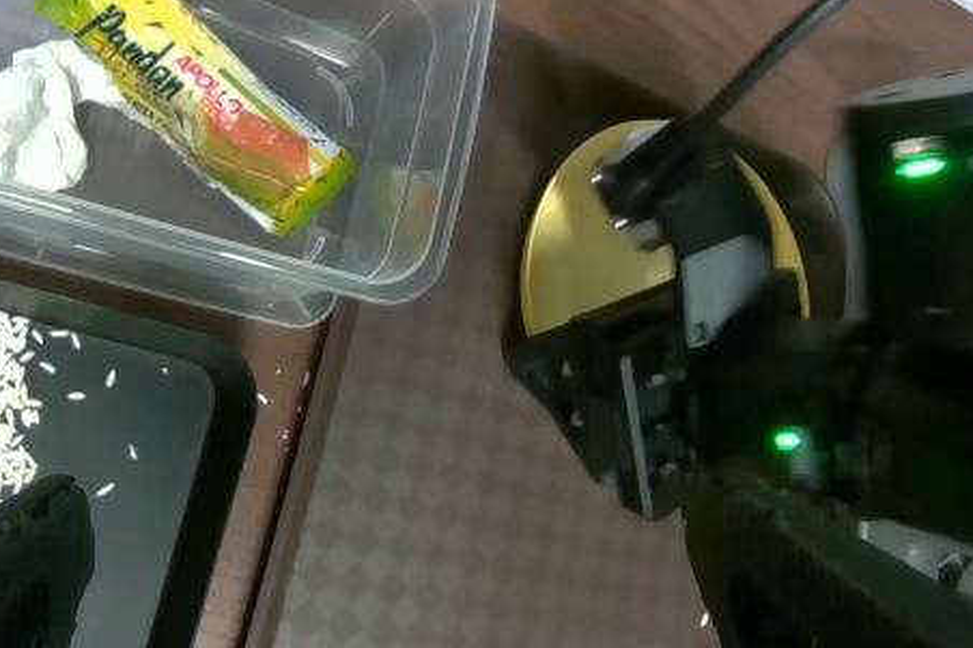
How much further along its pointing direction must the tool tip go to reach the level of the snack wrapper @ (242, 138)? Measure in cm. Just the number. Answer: 21.8
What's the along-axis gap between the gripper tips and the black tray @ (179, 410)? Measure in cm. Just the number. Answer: 16.0
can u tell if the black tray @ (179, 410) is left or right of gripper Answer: left
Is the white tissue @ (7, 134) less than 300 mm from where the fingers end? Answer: Yes
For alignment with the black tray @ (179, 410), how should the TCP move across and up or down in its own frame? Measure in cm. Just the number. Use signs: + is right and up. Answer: [-8.4, -10.9]
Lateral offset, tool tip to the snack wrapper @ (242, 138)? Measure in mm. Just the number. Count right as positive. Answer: -60
